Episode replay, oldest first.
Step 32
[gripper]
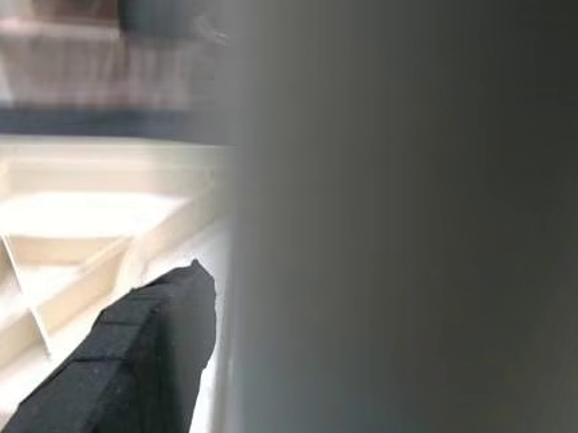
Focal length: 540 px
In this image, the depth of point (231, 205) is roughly 7.7cm.
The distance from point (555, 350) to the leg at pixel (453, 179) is 2.9cm.
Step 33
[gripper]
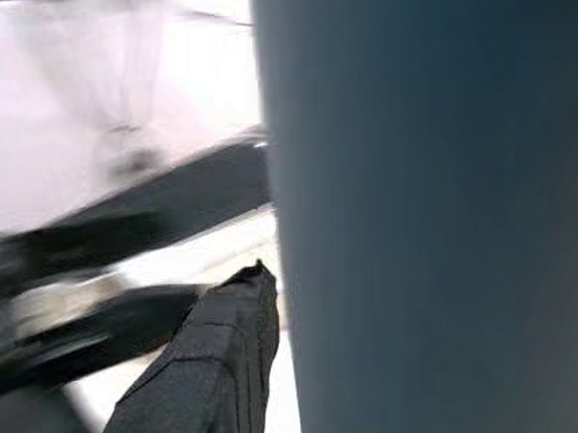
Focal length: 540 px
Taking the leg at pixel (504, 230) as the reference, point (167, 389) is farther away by 3.1cm.
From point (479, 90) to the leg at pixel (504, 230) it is 1.0cm.
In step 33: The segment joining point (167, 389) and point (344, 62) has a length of 4.7cm.
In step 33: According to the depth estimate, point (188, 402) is 6.4cm from the camera.
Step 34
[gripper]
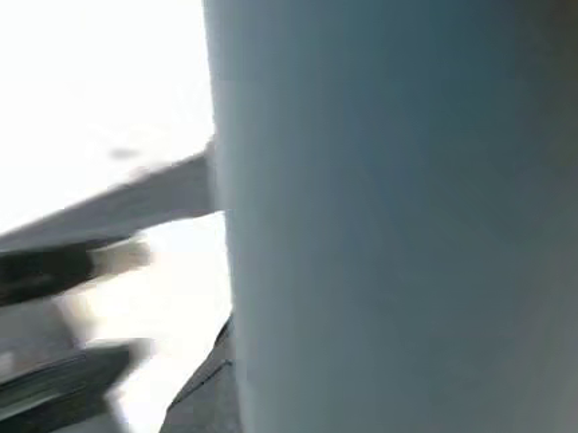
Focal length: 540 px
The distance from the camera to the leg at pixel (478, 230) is 4.3cm.
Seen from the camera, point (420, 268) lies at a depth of 4.5cm.
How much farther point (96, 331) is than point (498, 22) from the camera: 22.2cm.
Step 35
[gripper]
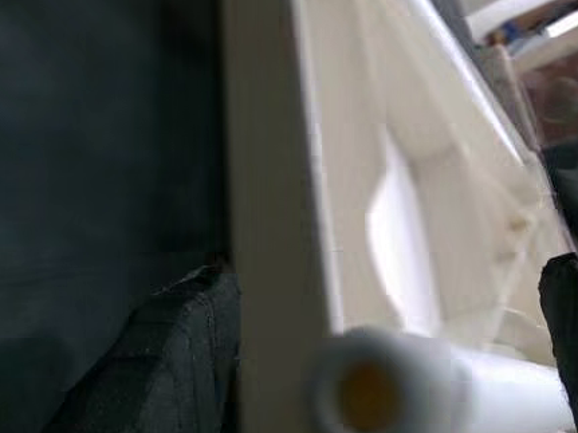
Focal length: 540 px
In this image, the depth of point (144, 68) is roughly 14.9cm.
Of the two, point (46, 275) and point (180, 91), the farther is point (180, 91).
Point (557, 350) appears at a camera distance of 9.3cm.
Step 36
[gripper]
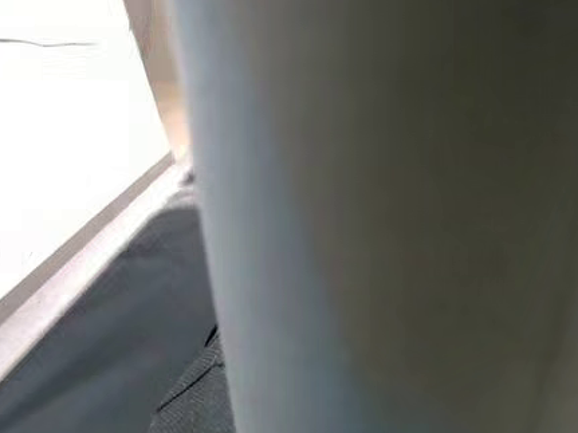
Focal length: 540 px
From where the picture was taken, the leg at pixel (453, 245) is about 4.5cm away.
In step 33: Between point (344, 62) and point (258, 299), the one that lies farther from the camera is point (258, 299).
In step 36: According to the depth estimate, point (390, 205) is 4.5cm from the camera.
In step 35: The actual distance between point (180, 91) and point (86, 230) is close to 5.8cm.
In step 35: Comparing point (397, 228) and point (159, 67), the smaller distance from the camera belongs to point (159, 67).
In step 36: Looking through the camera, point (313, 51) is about 4.3cm away.
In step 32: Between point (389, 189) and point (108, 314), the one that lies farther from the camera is point (108, 314).
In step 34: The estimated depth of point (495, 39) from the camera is 4.0cm.
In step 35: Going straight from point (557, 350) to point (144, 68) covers 12.1cm.
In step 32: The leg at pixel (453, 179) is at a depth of 6.5cm.
